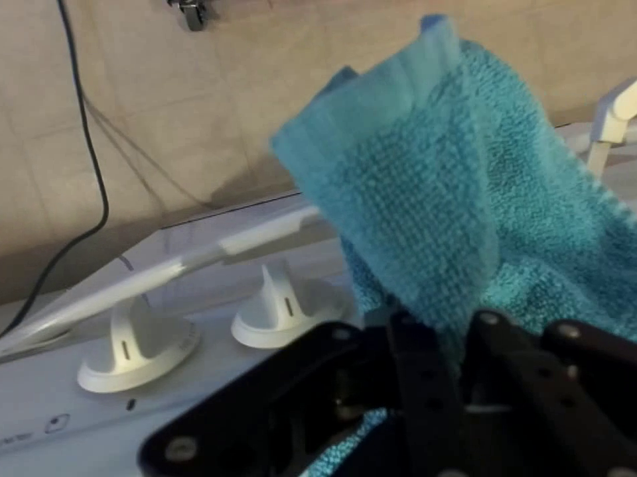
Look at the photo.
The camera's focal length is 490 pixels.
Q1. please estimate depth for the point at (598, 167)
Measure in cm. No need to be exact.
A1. 28 cm

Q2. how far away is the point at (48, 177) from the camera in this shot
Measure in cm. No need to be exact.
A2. 107 cm

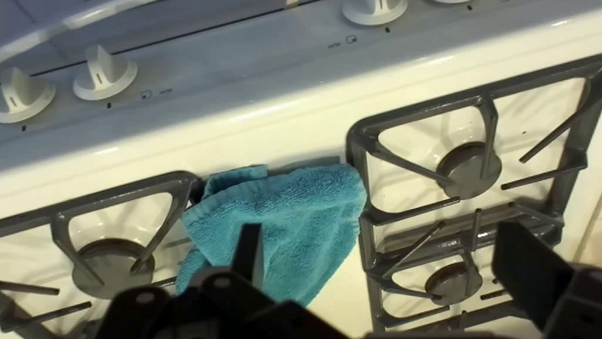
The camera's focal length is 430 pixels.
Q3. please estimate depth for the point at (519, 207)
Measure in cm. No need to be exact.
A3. 52 cm

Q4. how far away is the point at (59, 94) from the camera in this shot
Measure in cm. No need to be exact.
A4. 40 cm

